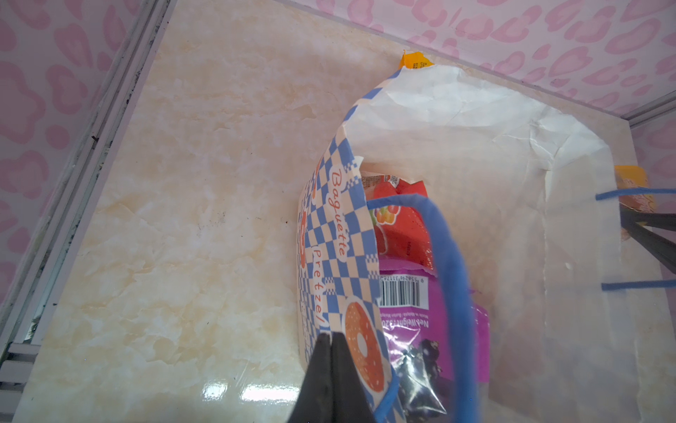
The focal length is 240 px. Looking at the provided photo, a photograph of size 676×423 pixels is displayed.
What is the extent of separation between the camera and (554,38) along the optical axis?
1.654 ft

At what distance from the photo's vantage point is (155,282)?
0.327 metres

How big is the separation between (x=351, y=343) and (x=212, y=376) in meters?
0.279

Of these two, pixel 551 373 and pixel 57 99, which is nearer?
pixel 551 373

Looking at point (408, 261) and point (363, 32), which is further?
point (363, 32)

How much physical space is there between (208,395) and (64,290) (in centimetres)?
22.6

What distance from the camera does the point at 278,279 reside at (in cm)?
36.0

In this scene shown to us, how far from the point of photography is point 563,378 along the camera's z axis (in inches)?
6.85

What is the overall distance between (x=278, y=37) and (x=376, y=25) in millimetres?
228

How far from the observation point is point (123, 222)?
0.336 metres

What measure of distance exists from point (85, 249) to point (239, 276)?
204 mm

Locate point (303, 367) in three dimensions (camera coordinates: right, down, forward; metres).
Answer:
(-0.037, 0.205, 0.331)

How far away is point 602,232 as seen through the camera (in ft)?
0.606

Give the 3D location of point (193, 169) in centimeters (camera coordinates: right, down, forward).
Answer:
(-21.5, -6.2, 37.2)

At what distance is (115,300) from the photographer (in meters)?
0.313

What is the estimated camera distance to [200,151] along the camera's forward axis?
38.1cm

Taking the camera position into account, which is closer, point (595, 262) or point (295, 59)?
point (595, 262)

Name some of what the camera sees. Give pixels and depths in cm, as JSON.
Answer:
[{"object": "purple packet", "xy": [409, 314], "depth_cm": 18.8}]
